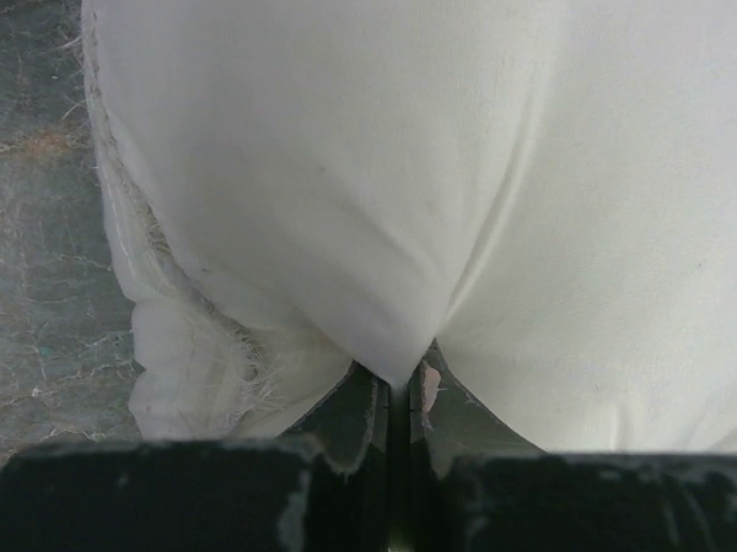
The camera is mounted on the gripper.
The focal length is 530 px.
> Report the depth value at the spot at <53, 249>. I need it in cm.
22.9 cm or so.
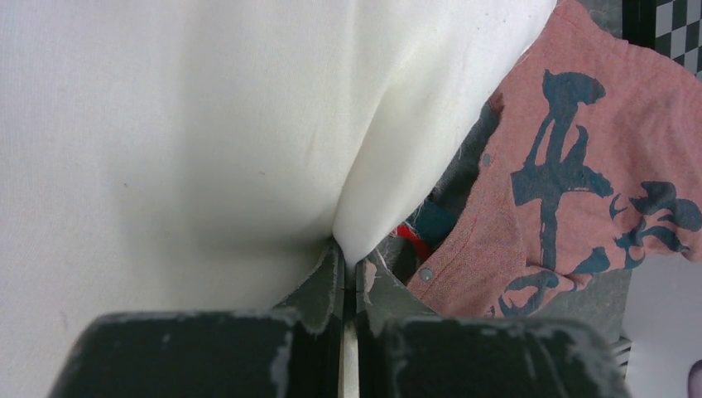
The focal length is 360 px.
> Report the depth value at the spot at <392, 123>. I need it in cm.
12.6 cm or so.
